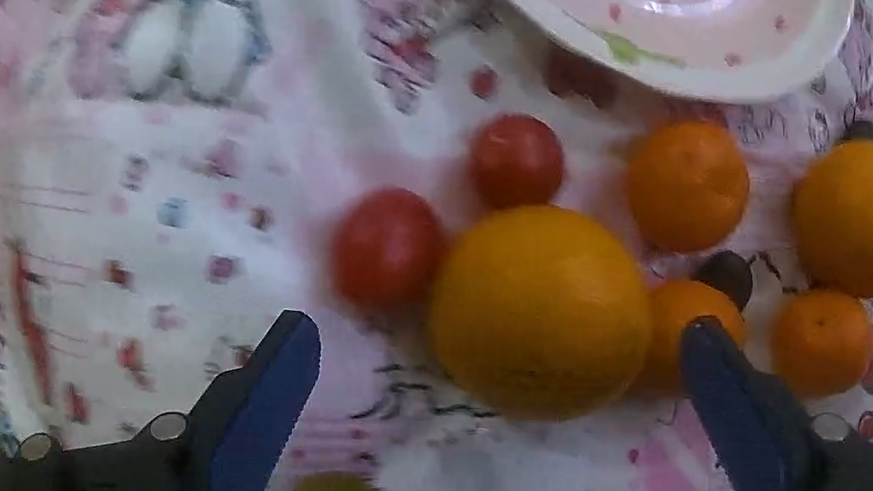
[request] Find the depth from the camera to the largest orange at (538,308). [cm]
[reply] 12.1 cm.
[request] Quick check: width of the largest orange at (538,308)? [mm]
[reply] 58 mm.
